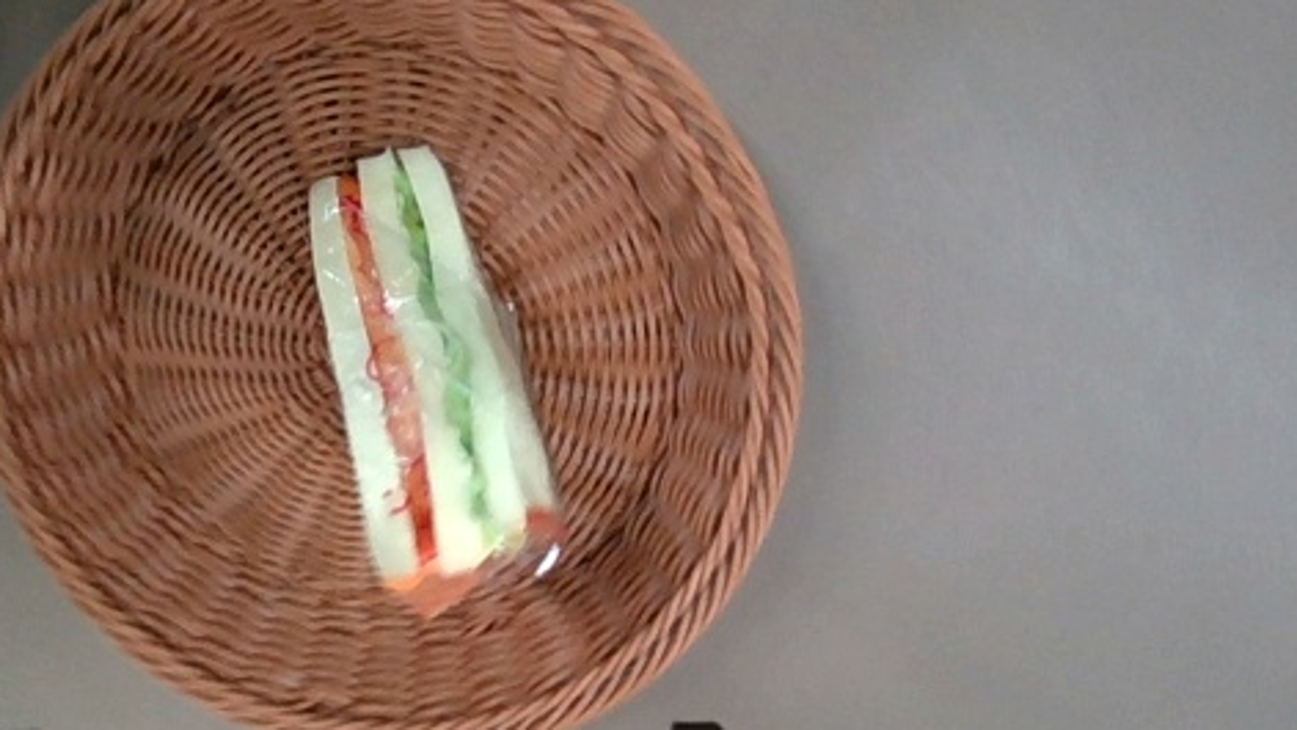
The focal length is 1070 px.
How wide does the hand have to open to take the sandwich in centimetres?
About 5.6 cm.
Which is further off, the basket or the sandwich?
Farther: the basket
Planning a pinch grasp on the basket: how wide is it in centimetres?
I'd say 28.9 cm.
